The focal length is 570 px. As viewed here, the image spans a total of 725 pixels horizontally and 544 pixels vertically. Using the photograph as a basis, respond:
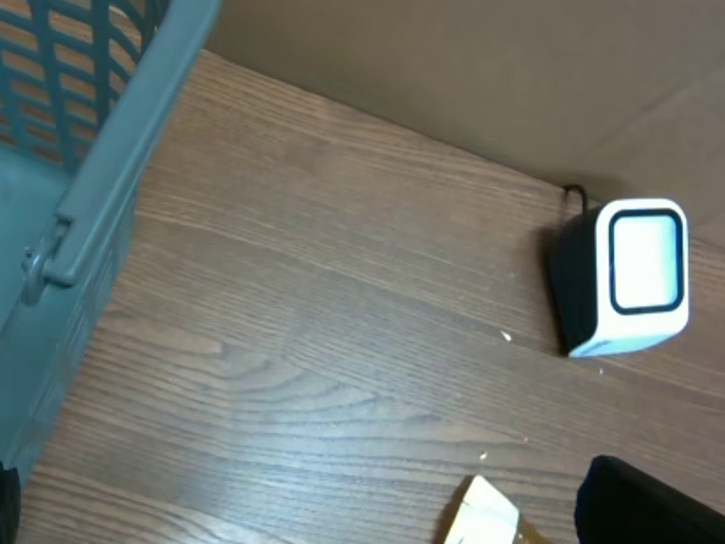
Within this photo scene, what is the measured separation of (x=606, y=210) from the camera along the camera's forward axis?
1.599 ft

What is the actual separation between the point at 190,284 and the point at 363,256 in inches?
5.95

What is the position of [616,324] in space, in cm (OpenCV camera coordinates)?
(20.2, 4.3, 49.0)

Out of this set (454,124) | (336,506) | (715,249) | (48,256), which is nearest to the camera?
(48,256)

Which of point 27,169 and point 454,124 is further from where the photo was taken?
point 454,124

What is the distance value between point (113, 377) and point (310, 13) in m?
0.336

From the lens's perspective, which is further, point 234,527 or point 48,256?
point 234,527

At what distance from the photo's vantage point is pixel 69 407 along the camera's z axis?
0.387 metres

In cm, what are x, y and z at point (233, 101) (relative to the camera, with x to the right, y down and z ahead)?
(-11.9, -15.5, 51.2)

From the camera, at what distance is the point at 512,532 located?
46.5cm

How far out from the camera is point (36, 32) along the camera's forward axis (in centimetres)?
29.1

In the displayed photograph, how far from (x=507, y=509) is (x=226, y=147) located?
383 mm

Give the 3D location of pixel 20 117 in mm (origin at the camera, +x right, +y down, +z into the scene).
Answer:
(-233, -106, 361)

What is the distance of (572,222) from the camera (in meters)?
0.525

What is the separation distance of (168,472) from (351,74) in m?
0.375

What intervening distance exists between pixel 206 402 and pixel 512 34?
365 millimetres

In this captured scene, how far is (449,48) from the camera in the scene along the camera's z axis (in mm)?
482

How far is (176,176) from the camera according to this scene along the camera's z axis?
471 millimetres

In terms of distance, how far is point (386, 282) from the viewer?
0.504 meters

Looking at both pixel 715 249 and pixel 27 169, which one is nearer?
pixel 27 169

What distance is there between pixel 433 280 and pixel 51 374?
0.388 m

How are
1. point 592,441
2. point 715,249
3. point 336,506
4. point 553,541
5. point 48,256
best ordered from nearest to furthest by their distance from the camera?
point 48,256 < point 336,506 < point 553,541 < point 592,441 < point 715,249

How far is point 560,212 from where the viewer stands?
0.591 meters
